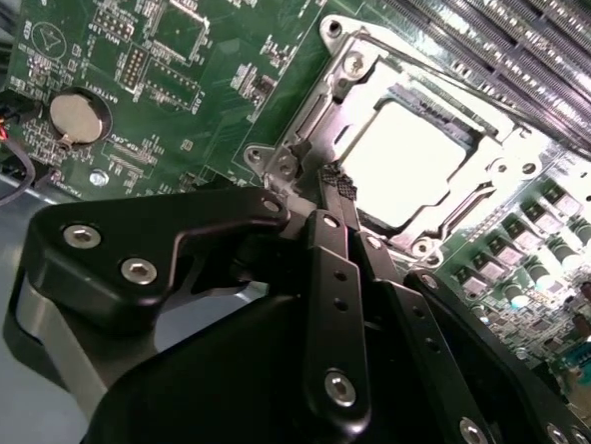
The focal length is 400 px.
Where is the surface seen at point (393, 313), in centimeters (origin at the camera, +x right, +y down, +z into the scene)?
(2.3, 2.1, 9.1)

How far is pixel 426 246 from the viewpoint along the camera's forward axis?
17.2 cm

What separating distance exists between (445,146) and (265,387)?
114 mm

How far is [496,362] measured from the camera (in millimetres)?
92

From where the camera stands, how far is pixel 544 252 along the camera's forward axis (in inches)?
6.97

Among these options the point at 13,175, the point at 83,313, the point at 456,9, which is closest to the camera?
the point at 83,313

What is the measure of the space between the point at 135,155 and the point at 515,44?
0.486ft

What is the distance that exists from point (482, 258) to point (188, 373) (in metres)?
0.153

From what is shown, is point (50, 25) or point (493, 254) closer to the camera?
point (50, 25)

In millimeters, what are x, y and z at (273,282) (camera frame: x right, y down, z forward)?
(-6, 17, 112)

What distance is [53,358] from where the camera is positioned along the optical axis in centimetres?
7.2

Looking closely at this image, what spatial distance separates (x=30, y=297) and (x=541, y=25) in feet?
0.524

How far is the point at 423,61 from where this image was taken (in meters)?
0.135

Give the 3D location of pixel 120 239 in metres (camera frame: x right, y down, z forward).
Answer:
(-0.034, 0.003, 0.076)

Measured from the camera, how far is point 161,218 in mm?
86

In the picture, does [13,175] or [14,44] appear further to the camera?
[13,175]

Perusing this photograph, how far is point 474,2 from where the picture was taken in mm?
124

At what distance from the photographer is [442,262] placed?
0.184 metres

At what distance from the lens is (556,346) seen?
0.208m

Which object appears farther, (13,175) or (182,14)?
(13,175)

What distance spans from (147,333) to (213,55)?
105 mm

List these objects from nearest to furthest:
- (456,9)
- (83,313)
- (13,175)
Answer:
(83,313) < (456,9) < (13,175)

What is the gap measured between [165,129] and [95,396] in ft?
0.379
